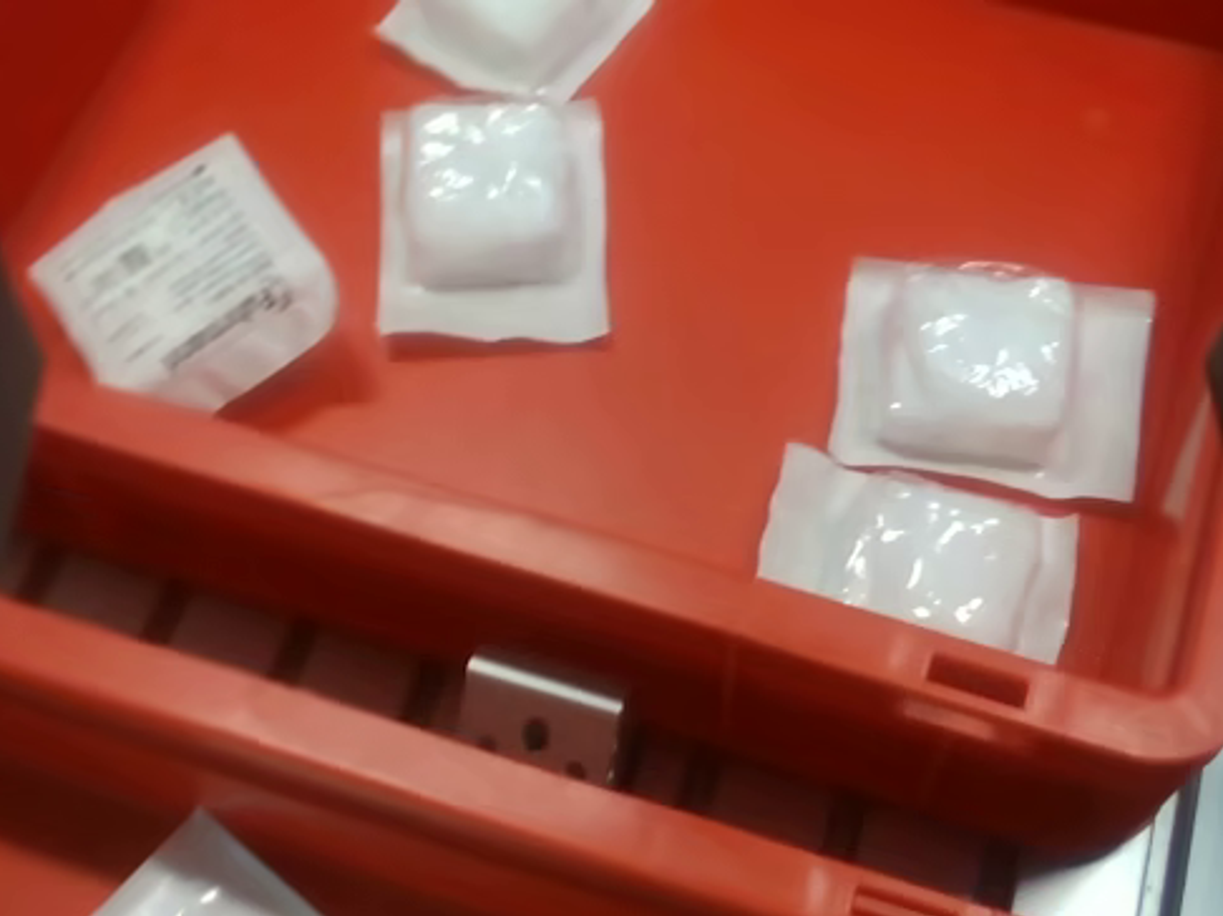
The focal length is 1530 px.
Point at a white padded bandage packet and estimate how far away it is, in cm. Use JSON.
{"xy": [975, 567], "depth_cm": 39.6}
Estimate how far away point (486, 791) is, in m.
0.327
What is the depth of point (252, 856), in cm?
38.6
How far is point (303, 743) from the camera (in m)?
0.334
